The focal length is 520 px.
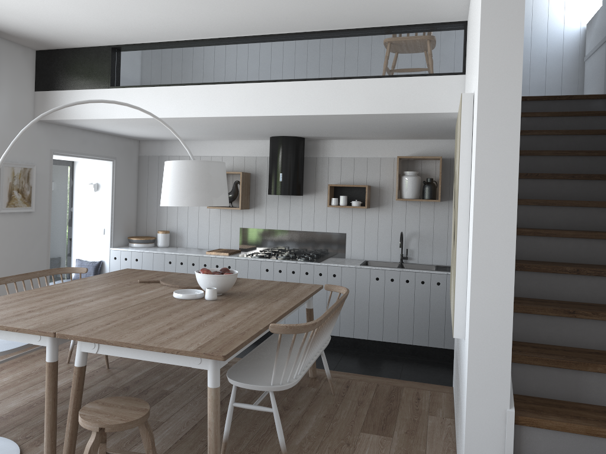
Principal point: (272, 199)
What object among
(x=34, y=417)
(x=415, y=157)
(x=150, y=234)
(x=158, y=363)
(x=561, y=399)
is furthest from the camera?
(x=150, y=234)

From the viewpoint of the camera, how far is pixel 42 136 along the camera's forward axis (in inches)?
211

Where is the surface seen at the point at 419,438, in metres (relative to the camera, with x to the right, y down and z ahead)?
(0.91, 1.48, 3.23)

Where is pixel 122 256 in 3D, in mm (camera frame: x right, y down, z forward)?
(-1855, 707, 6447)

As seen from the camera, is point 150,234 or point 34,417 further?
point 150,234

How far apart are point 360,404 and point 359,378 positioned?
529 mm

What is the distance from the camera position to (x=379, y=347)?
5.48 m

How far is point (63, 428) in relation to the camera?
3223mm

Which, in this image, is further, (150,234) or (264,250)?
(150,234)

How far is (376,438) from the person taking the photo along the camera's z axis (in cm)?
322

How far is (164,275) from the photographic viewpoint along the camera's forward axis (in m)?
4.56

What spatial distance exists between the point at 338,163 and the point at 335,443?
3604 mm

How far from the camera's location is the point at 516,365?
8.23 feet

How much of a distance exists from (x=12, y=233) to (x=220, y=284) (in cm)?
255

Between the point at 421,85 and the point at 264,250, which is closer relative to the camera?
the point at 421,85

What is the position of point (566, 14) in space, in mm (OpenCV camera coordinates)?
(3053, -1923, 5444)

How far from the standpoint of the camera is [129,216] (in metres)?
6.87

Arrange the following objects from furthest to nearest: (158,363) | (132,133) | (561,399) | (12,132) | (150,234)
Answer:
(150,234)
(132,133)
(12,132)
(158,363)
(561,399)

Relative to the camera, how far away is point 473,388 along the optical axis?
7.52 ft

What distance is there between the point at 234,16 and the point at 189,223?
3.36 metres

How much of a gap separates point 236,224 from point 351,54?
296 centimetres

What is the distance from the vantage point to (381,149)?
19.8 ft

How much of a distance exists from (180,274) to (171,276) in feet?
0.76
